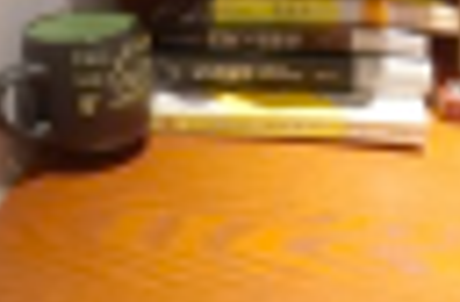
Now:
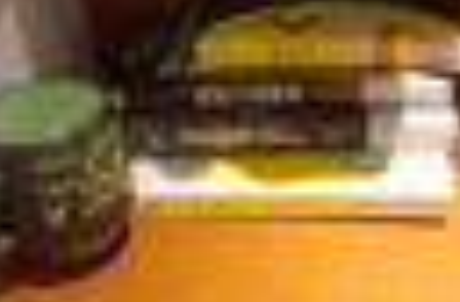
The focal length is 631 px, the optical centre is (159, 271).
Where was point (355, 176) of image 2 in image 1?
[343, 107]
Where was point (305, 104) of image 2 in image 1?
[302, 49]
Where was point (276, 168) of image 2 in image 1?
[275, 100]
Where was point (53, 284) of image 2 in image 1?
[77, 174]
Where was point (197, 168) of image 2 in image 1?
[208, 98]
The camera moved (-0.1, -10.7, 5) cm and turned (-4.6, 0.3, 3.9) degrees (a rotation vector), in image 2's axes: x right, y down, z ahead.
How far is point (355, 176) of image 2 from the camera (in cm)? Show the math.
Match in image 1: (343, 107)
Lens distortion: too large to triangulate
Depth: about 39.2 cm
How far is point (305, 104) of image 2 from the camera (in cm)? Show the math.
Match in image 1: (302, 49)
Lens distortion: too large to triangulate
Depth: about 40.1 cm
